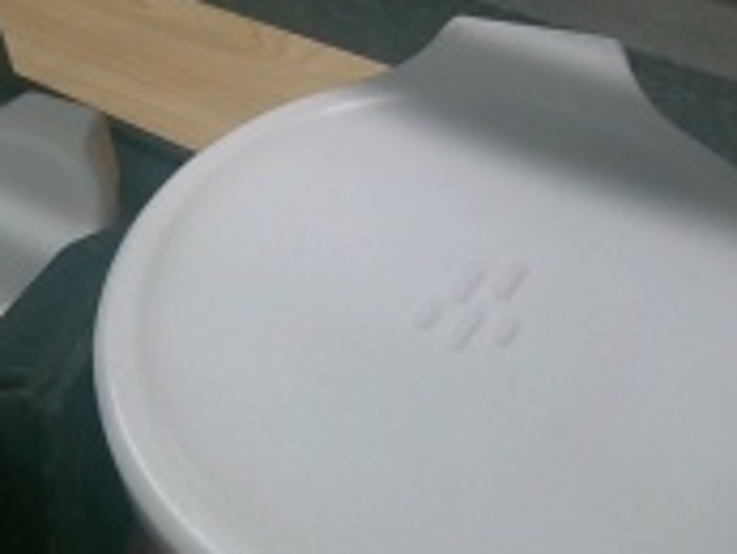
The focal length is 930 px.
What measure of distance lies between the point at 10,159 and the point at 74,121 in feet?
0.04

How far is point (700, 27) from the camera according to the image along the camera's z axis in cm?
160.9

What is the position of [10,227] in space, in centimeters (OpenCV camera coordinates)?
(-5.9, -0.8, 15.2)

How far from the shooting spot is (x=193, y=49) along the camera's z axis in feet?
1.52

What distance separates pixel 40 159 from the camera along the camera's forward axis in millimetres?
164

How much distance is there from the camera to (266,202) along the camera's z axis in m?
0.08

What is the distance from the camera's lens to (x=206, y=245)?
7.3 centimetres

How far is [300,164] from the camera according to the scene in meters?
0.08

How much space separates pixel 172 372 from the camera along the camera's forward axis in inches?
2.58

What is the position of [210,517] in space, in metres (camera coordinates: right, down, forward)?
(-0.010, 0.015, 0.059)

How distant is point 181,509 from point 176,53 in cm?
43.1

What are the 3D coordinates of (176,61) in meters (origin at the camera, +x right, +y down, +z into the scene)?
(-0.096, -0.107, 0.457)

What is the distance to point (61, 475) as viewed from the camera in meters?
0.07

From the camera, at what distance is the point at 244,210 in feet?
0.25
